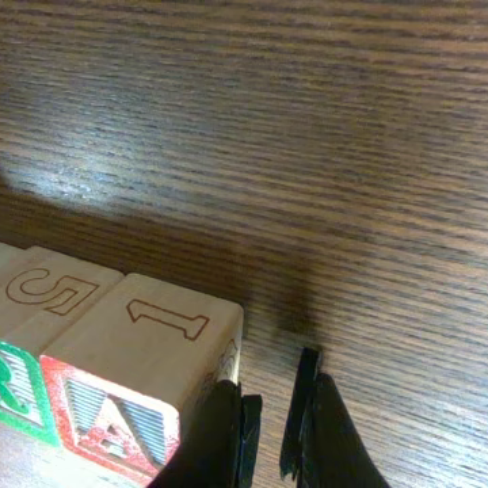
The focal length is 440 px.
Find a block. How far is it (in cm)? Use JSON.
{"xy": [134, 363], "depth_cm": 8.1}
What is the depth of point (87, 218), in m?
0.104
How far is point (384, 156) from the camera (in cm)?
7.3
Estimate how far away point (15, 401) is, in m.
0.094
